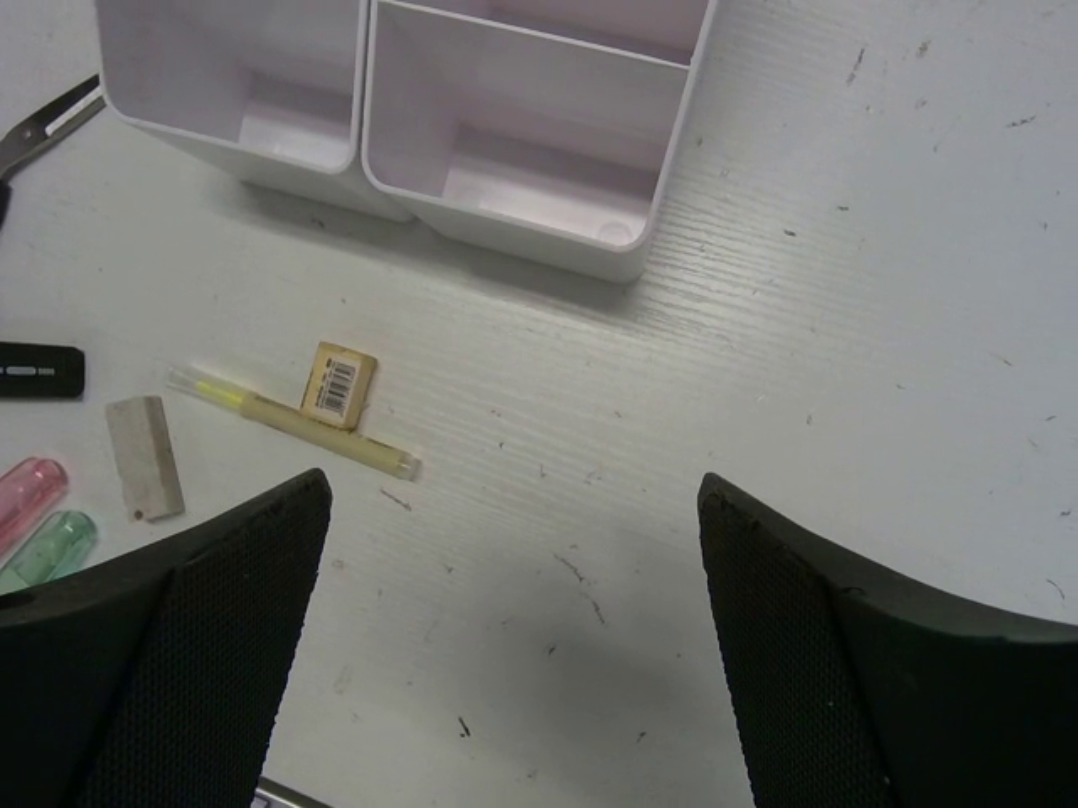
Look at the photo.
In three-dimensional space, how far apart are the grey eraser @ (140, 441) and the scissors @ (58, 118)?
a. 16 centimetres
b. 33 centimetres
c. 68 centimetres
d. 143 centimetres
a.

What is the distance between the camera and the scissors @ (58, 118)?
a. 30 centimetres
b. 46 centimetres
a.

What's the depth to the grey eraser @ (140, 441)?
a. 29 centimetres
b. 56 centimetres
a.

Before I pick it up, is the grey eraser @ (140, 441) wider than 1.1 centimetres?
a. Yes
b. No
a.

